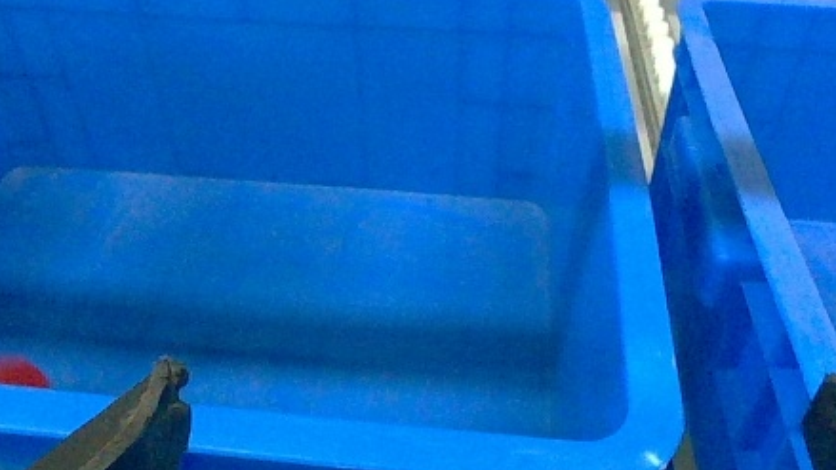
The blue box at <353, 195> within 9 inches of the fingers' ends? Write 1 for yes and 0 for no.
0
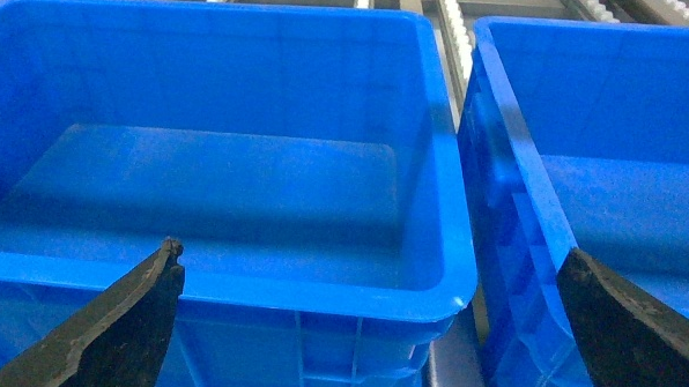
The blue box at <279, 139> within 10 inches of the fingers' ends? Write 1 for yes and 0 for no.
0
